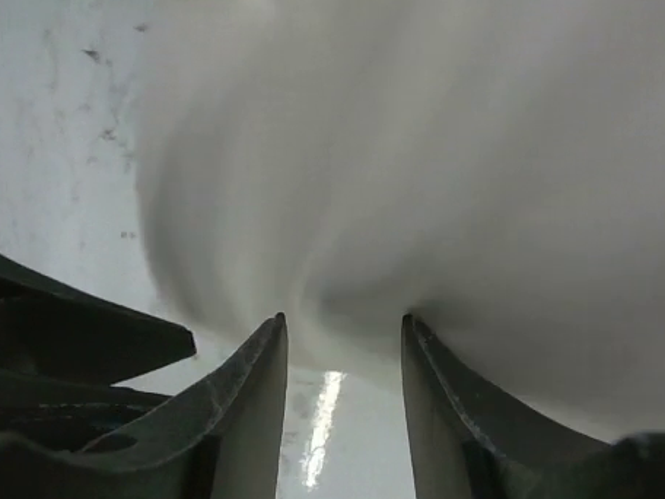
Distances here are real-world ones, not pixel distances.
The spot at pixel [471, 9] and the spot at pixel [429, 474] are 117 millimetres apart.
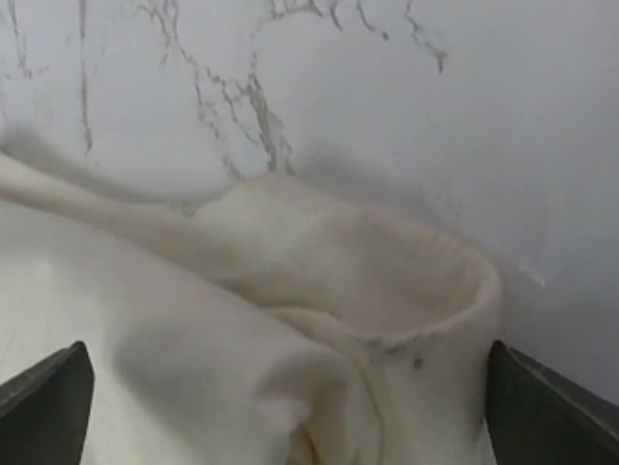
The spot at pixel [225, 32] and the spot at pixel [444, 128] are 72 millimetres apart.
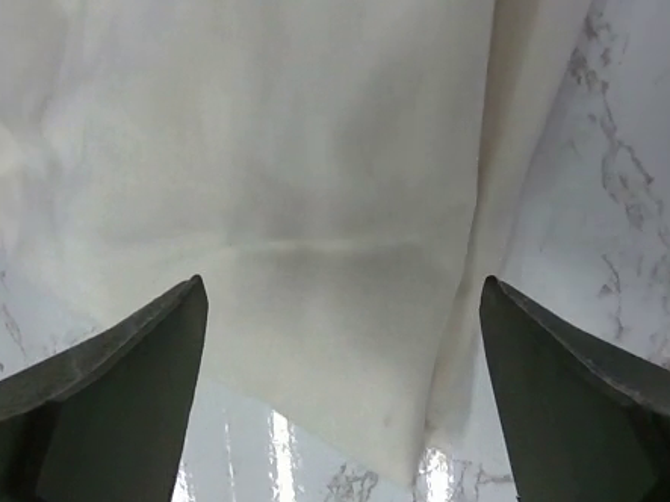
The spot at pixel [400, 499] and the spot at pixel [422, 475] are 17 millimetres apart.
